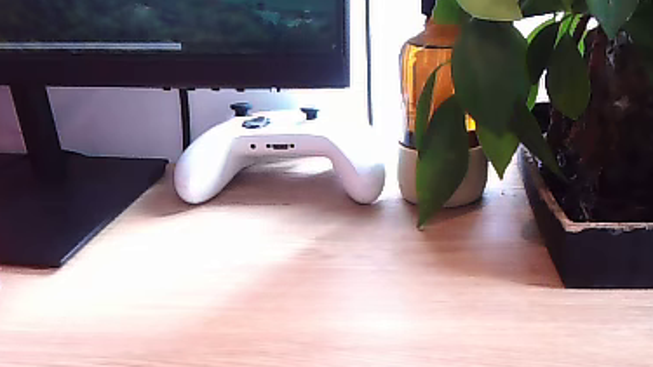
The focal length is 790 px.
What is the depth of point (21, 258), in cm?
51.6
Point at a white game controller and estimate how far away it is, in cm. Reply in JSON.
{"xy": [255, 136], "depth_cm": 58.5}
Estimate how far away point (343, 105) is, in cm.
60.8
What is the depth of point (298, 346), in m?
0.417
